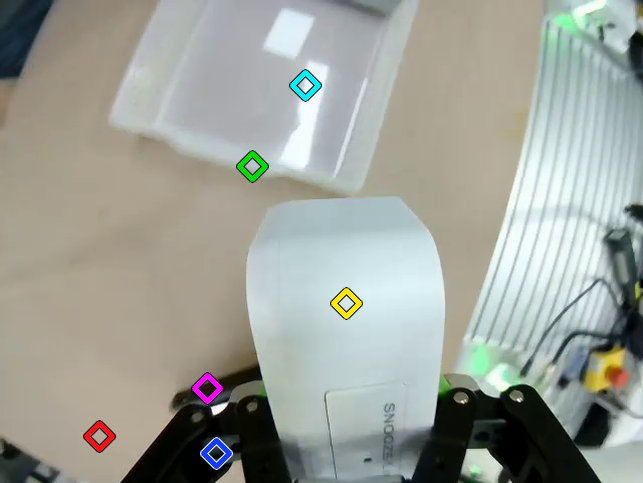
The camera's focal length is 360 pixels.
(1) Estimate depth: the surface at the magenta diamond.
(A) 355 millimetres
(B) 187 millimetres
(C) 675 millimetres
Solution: A
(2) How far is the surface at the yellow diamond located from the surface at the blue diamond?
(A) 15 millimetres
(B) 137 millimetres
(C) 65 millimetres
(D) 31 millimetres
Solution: C
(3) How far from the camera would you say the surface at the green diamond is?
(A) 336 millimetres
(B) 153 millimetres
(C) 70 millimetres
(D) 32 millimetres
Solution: A
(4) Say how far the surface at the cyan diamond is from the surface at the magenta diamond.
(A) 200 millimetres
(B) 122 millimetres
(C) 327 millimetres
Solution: C
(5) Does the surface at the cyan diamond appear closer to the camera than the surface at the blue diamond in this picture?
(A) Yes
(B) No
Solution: B
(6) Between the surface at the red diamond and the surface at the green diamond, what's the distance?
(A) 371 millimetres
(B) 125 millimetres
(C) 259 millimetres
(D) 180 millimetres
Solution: A
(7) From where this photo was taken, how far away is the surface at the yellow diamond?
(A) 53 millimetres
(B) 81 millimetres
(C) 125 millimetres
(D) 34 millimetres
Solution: B
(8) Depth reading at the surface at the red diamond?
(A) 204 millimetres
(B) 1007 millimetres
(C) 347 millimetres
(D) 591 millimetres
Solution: C
